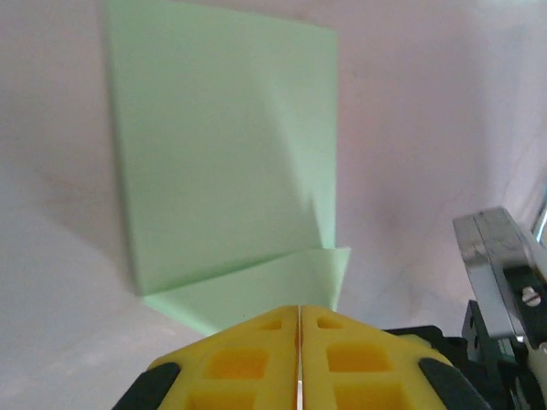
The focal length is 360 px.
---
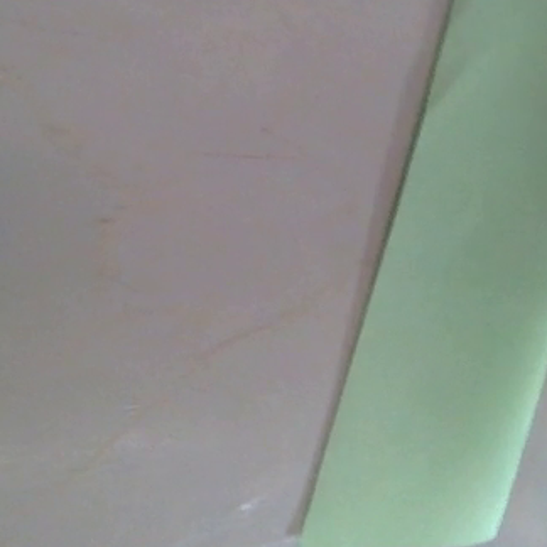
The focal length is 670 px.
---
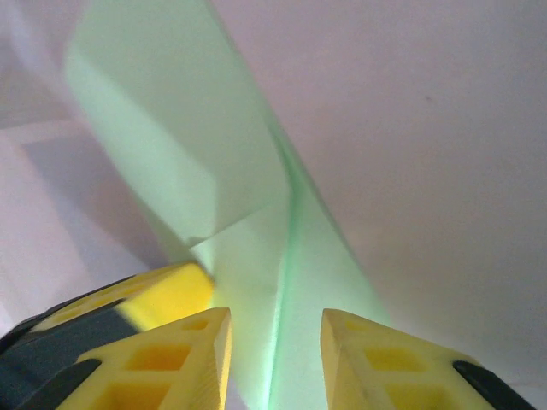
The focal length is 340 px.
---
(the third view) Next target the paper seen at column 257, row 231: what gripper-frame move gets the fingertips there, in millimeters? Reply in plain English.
To land the fingertips on the paper seen at column 257, row 231, translate the gripper 7 mm left, 11 mm up and 33 mm forward.

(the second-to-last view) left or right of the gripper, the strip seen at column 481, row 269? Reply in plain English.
Horizontally, the strip seen at column 481, row 269 is offset from the gripper to the right.

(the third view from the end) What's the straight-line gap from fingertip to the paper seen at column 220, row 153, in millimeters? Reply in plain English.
Distance from the fingertips to the paper seen at column 220, row 153: 73 mm.

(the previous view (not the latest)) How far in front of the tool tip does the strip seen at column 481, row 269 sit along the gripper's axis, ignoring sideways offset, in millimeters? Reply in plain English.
The approach depth from the fingertips to the strip seen at column 481, row 269 is about 123 mm.

